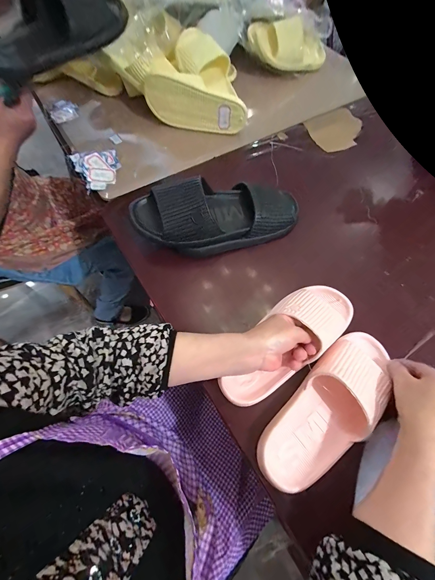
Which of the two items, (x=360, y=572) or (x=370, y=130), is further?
(x=370, y=130)

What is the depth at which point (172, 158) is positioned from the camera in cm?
60.2

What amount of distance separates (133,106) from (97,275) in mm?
826

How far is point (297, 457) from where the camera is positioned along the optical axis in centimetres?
33.3

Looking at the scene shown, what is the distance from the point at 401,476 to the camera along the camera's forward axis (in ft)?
0.90

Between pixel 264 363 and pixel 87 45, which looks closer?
pixel 264 363

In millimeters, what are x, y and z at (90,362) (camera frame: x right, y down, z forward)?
(-145, 83, 286)

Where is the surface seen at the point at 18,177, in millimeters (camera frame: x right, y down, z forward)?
(-542, -308, 684)

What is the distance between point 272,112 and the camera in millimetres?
846

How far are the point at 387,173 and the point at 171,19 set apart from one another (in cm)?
67.4

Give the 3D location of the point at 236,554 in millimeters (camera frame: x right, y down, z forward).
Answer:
(33, 457, 433)

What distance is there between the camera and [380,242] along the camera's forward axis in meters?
0.56

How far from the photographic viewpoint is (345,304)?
43.3 centimetres

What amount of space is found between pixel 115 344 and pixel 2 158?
21.44 inches

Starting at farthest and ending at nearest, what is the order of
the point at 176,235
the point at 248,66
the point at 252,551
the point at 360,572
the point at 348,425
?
1. the point at 252,551
2. the point at 248,66
3. the point at 176,235
4. the point at 348,425
5. the point at 360,572

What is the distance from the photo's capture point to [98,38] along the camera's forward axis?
1.606 feet

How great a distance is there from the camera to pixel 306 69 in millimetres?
805

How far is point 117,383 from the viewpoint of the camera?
1.024 ft

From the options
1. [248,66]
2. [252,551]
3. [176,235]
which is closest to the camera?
[176,235]

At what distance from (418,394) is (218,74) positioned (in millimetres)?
809

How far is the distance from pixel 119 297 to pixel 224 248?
71.8 centimetres

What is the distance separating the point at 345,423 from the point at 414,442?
3.02 inches
